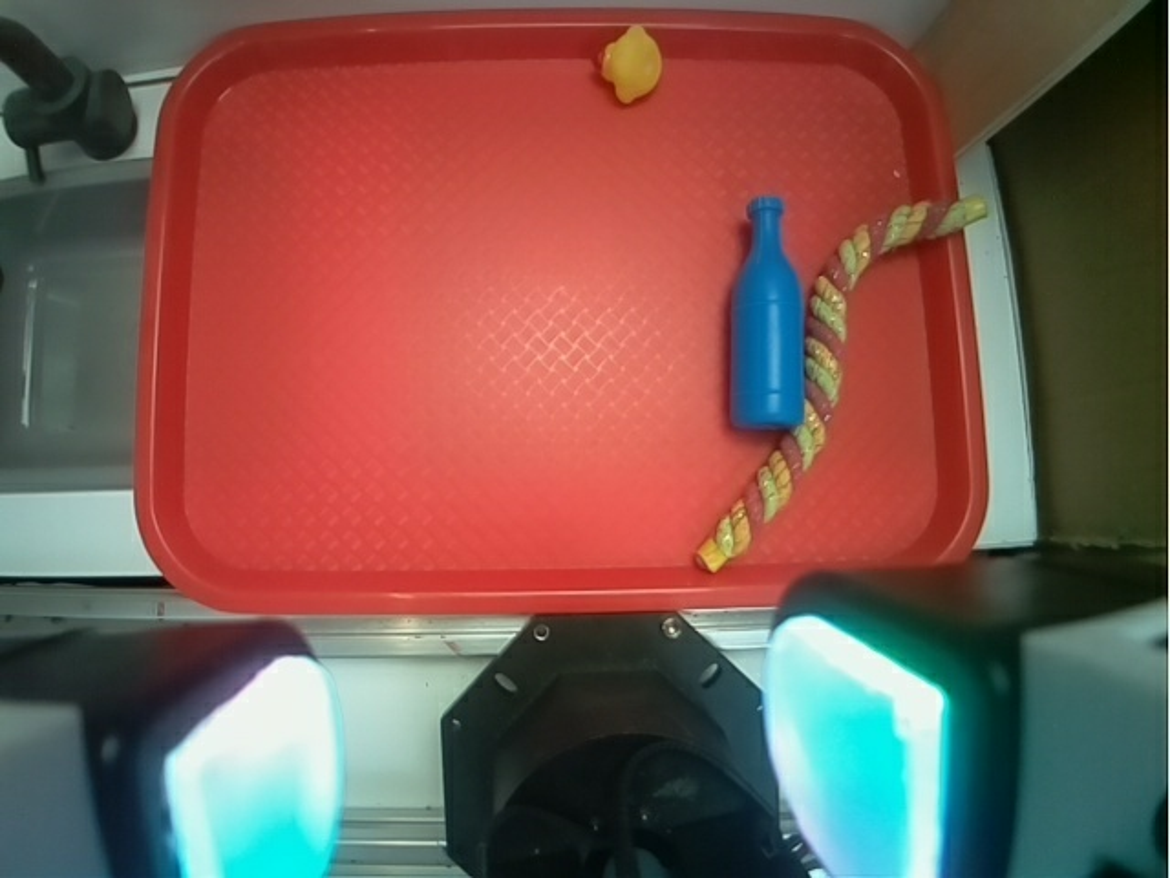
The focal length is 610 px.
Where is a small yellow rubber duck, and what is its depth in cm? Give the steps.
Pixel: (631, 63)
Edge pixels: (615, 40), (652, 93)
Size in pixels = sqrt((652 - 615)**2 + (93 - 40)**2) = 65 px
True size ~ 3.1 cm
Depth = focal length * true size / size in pixels = 610 * 3.1 / 65 = 29.1 cm
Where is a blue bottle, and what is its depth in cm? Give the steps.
Pixel: (766, 319)
Edge pixels: (766, 196), (766, 428)
Size in pixels = 428 - 196 = 232 px
True size ~ 10.7 cm
Depth = focal length * true size / size in pixels = 610 * 10.7 / 232 = 28.1 cm
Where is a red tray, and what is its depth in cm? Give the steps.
Pixel: (457, 330)
Edge pixels: (143, 314), (970, 308)
Size in pixels = sqrt((970 - 143)**2 + (314 - 308)**2) = 827 px
True size ~ 39.4 cm
Depth = focal length * true size / size in pixels = 610 * 39.4 / 827 = 29.1 cm
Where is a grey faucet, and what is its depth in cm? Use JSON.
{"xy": [64, 101], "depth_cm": 26.9}
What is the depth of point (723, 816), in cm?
18.9
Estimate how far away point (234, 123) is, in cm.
29.9
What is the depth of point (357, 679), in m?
0.280
